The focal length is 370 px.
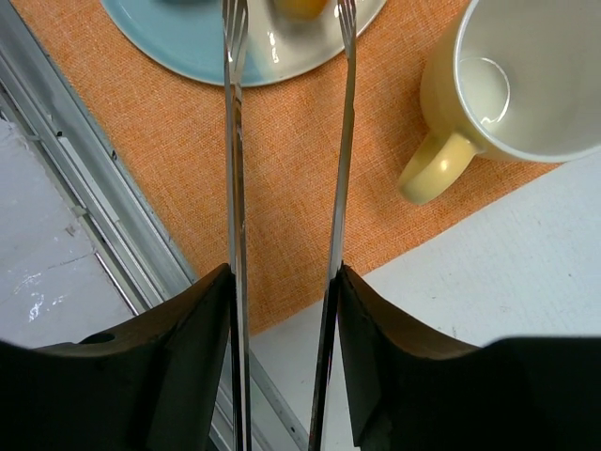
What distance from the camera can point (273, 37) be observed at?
0.756 ft

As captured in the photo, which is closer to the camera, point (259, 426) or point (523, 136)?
point (523, 136)

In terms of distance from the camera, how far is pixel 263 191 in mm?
255

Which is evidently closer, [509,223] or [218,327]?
[218,327]

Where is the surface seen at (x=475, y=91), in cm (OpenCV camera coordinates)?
(10.8, -8.6, 22.6)

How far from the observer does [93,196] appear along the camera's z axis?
280 millimetres

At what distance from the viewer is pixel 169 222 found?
0.857 feet

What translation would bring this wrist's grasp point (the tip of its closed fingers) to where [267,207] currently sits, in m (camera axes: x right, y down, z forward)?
(-0.017, -0.033, 0.108)

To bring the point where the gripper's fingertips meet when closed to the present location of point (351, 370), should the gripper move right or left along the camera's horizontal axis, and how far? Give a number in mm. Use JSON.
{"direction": "right", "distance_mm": 21}

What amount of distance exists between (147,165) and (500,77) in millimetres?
236

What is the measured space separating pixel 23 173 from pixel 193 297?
25.3 cm

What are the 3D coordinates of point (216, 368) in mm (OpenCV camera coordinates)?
(-27, 44, 118)

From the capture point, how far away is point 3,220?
0.281 meters

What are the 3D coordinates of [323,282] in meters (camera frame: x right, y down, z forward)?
(0.016, 0.036, 0.261)

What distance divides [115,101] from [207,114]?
0.064 meters

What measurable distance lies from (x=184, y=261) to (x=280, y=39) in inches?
6.78

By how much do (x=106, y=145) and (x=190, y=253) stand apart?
105 millimetres

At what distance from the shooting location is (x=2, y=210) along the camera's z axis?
0.919 ft

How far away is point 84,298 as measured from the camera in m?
0.289

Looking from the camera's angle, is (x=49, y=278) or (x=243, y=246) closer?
(x=243, y=246)

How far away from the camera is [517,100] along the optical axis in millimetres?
218

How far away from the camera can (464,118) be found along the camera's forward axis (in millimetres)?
148

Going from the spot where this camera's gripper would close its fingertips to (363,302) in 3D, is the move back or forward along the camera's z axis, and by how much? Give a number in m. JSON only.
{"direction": "back", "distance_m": 0.048}

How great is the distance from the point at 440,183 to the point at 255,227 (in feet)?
0.453

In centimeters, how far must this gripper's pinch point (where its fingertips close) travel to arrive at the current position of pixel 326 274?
11.0

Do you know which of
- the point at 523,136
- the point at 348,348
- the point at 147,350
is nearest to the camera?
the point at 147,350

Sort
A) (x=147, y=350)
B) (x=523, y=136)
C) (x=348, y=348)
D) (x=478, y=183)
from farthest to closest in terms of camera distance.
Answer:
(x=478, y=183) → (x=523, y=136) → (x=348, y=348) → (x=147, y=350)
